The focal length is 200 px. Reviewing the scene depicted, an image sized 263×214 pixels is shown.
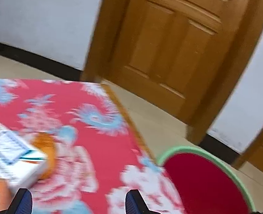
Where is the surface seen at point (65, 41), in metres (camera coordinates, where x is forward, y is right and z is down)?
(1.369, -0.451, -0.491)

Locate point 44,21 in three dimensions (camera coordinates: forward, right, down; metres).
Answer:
(1.317, -0.599, -0.661)

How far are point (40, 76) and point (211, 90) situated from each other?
4.164 feet

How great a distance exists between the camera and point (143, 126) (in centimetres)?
137.7

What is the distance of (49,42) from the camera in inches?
54.79

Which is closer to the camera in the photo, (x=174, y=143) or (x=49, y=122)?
(x=49, y=122)

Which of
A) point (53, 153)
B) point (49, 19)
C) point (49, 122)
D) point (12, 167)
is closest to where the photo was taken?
point (12, 167)

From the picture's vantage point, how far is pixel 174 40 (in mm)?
1422

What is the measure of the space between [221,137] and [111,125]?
50.37 inches

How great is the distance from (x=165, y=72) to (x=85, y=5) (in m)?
0.76

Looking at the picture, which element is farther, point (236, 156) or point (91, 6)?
point (236, 156)

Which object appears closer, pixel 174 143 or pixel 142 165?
pixel 142 165

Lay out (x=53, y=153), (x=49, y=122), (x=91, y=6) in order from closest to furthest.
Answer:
(x=53, y=153)
(x=49, y=122)
(x=91, y=6)

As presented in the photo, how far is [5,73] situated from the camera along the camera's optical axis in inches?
51.96

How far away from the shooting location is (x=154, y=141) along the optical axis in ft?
4.22

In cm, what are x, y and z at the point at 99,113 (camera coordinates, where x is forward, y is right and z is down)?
(35.1, -5.7, 1.1)

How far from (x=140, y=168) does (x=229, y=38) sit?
4.443ft

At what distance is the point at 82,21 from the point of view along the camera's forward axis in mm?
1277

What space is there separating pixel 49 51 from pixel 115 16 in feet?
1.86

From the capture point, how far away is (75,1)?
121.3 cm

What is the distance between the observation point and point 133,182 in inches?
10.07

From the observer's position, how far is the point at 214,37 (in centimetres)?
131.4

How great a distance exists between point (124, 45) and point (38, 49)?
26.42 inches
